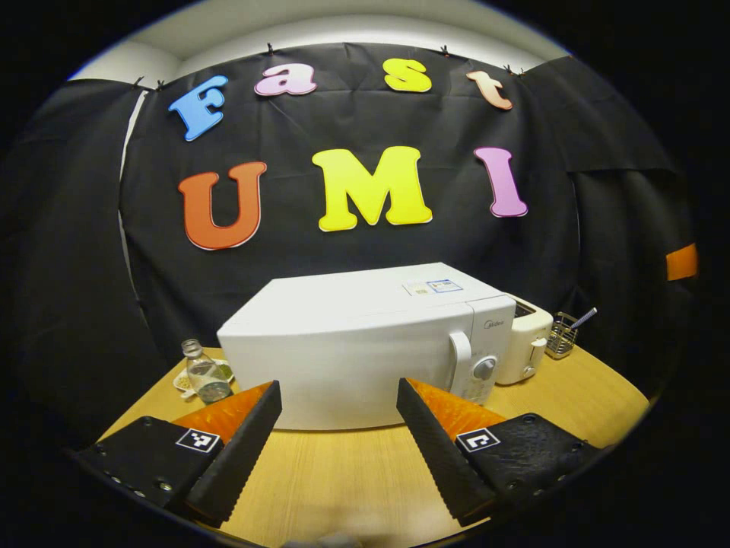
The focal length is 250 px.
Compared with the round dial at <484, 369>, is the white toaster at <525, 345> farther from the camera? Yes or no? Yes
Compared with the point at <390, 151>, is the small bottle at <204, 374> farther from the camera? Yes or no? No
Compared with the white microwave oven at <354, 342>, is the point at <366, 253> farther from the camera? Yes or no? Yes
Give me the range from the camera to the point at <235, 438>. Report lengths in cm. Close to 6.8 cm.
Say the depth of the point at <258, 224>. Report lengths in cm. Roughly 61.7 cm.
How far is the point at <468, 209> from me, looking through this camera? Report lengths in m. It's 0.688 m away.
